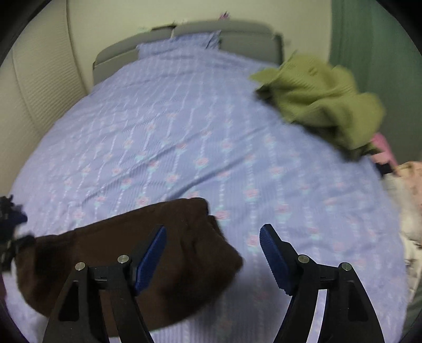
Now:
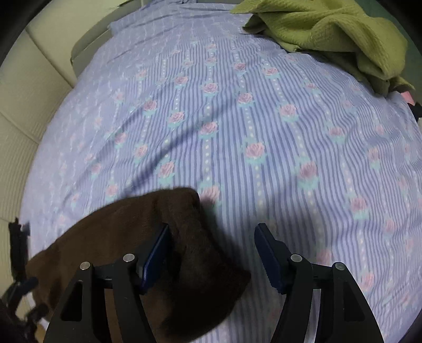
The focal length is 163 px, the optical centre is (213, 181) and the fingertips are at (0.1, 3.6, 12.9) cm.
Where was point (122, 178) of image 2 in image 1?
[154, 195]
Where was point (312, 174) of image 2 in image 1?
[286, 211]
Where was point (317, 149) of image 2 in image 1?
[291, 197]
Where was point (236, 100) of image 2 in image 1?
[244, 158]
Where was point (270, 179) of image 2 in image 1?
[260, 210]
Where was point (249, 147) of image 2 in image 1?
[250, 191]
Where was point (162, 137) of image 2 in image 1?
[190, 173]
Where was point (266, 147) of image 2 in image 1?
[260, 192]
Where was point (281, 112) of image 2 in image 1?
[272, 171]
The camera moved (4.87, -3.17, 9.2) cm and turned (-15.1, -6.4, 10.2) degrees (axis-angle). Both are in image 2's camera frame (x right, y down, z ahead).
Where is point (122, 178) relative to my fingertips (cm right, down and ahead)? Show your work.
In image 1: (154, 195)
Lens distortion: too large to triangulate
Estimated depth ≈ 19.7 cm
Right of the camera ≈ -12.3 cm
Down from the camera ≈ -0.5 cm
From the fingertips = (right, down, depth) - fingertips = (-12.3, -0.5, 19.7) - (0.1, 3.6, 12.9) = (-12.4, -4.1, 6.8) cm
Between the fingers? no
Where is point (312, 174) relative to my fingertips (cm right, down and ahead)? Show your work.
In image 1: (286, 211)
Lens distortion: too large to triangulate
Estimated depth ≈ 13.8 cm
Right of the camera ≈ 9.7 cm
Down from the camera ≈ -0.8 cm
From the fingertips = (right, down, depth) - fingertips = (9.7, -0.8, 13.8) - (0.1, 3.6, 12.9) = (9.6, -4.4, 0.9) cm
Between the fingers? no
